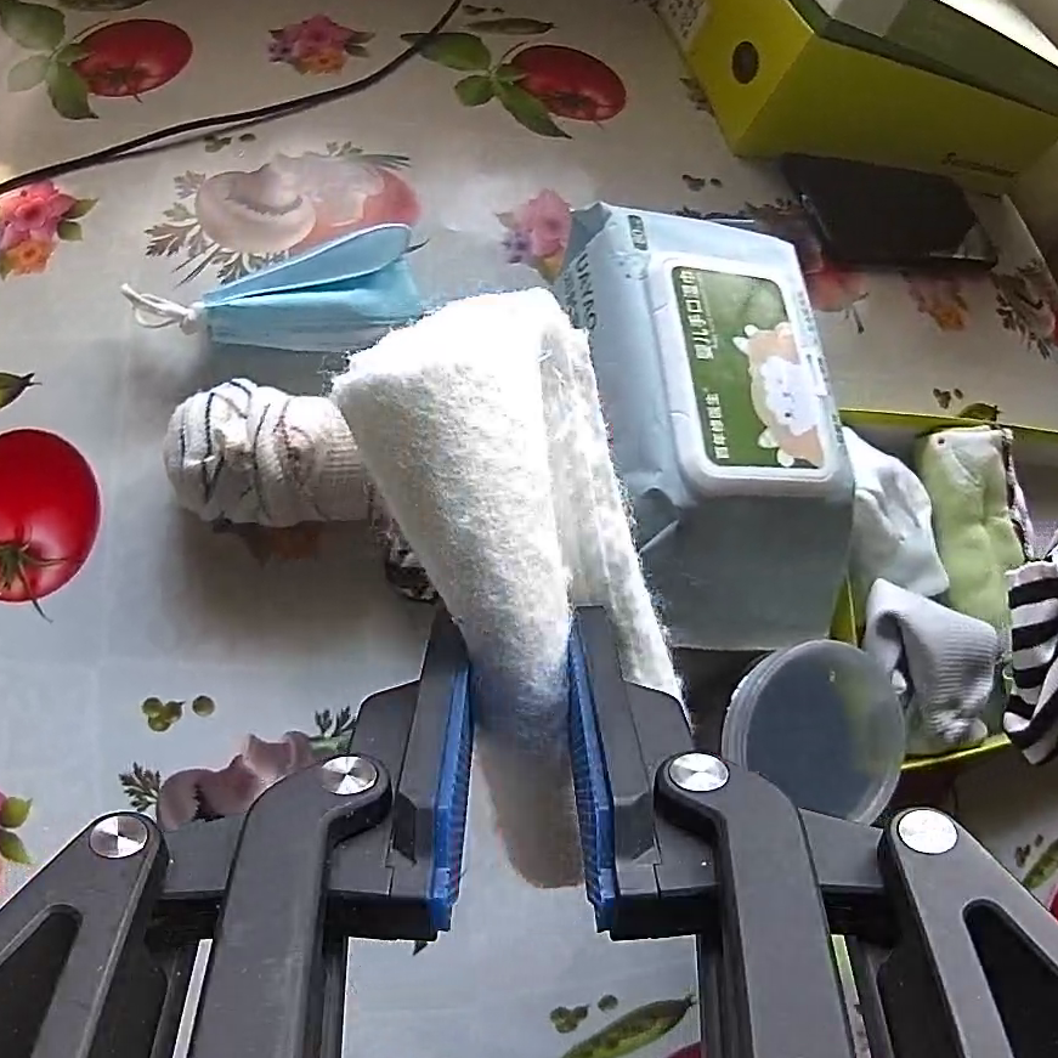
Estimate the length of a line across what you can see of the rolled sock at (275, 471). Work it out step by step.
True span ≈ 4.7 cm
Edge pixels: (273, 387), (277, 528)
Span in the image = √((277 − 273)² + (528 − 387)²) = 141 px
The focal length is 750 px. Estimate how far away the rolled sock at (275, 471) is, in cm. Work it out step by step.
Distance = focal length × true span ÷ span in the image = 750 × 4.7 ÷ 141 = 25.0 cm
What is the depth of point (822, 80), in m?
0.347
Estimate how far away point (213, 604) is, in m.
0.245
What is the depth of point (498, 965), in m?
0.217
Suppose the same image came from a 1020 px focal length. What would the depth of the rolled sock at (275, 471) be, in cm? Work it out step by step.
Distance = focal length × true span ÷ span in the image = 1020 × 4.7 ÷ 141 = 34.0 cm
